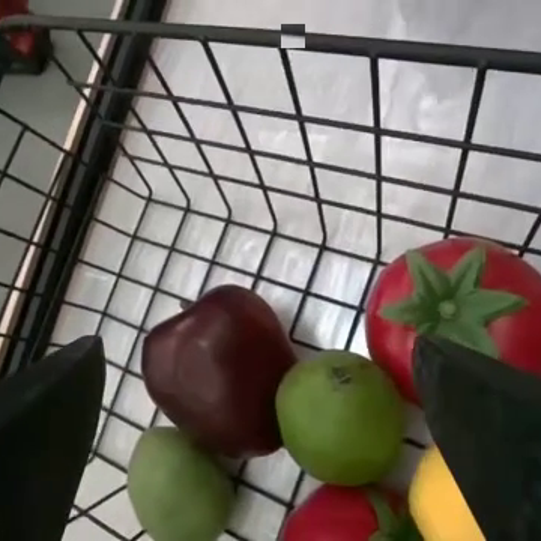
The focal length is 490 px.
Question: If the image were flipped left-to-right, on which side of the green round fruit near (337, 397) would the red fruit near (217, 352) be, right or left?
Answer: Right.

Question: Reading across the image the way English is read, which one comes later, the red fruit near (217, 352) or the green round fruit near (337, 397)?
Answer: The green round fruit.

